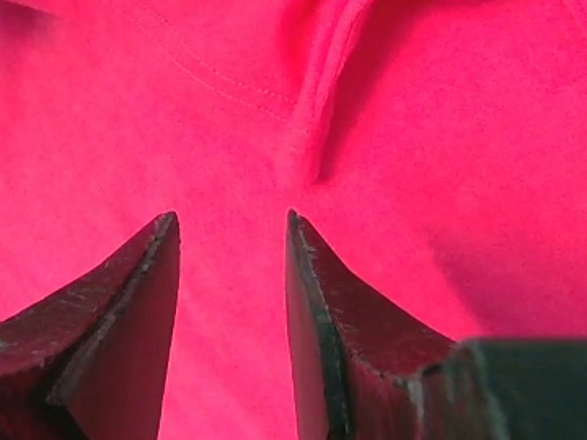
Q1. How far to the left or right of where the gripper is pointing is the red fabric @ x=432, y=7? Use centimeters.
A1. right 5.3 centimeters

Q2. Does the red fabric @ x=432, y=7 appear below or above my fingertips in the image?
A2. above

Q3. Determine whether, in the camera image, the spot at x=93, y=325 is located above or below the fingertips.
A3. below

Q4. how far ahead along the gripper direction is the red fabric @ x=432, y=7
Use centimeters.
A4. 5.9 centimeters

